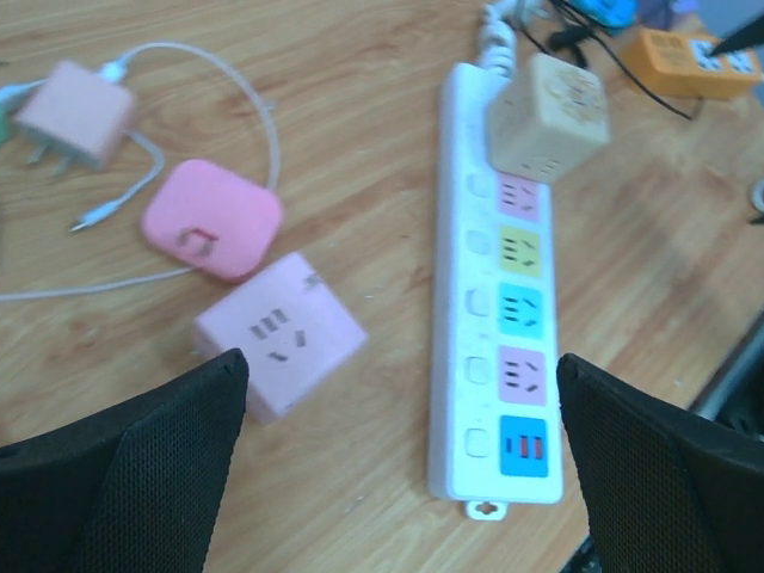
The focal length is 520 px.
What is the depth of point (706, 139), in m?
0.522
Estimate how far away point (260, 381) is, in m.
0.233
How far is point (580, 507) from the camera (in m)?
0.341
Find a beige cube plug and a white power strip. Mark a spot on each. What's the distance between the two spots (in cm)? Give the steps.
Beige cube plug: at (546, 119), depth ≈ 30.7 cm
White power strip: at (496, 414), depth ≈ 30.3 cm
Gap across the image ≈ 17.8 cm
Depth gap = 30.7 - 30.3 = 0.4 cm
Straight-line distance = sqrt(gap across the image^2 + depth gap^2) = sqrt(17.8^2 + 0.4^2) = 17.8 cm
